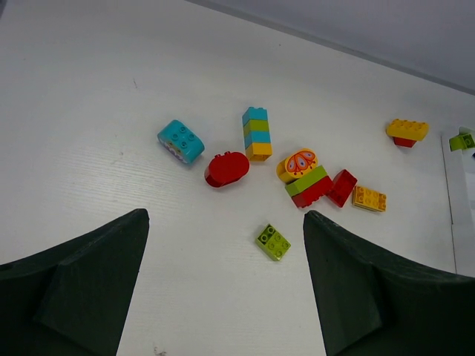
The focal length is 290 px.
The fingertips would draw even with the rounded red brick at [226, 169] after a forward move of 19.4 centimeters.
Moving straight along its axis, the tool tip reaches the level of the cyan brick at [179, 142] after 21.2 centimeters.
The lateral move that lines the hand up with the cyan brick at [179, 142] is 7.0 centimeters left.
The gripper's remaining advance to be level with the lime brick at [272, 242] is 11.8 centimeters.
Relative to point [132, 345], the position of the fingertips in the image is higher.
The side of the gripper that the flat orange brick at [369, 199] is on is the right.
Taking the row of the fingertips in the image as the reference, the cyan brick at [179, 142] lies above it.
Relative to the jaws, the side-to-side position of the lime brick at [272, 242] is 6.0 centimeters right.
